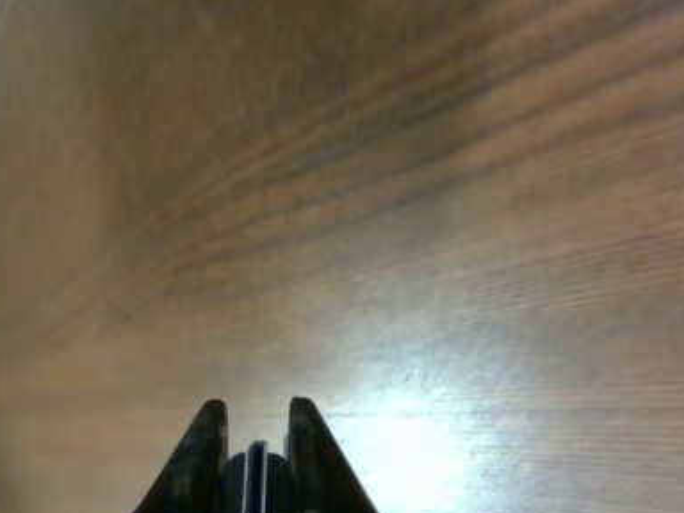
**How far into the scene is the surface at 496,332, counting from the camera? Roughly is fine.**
17 cm

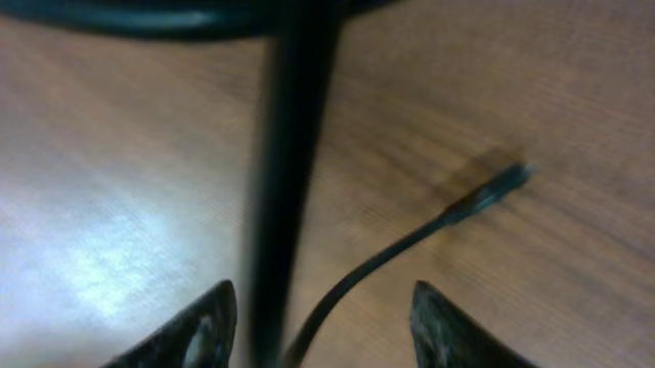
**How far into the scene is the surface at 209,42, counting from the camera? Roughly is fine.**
24 cm

